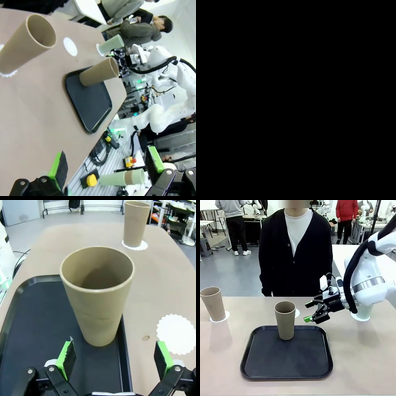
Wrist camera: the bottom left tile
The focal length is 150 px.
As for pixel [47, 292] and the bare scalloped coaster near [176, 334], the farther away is pixel [47, 292].
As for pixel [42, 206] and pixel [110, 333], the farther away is pixel [42, 206].
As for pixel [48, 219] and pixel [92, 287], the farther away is pixel [48, 219].
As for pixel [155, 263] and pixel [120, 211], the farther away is pixel [120, 211].
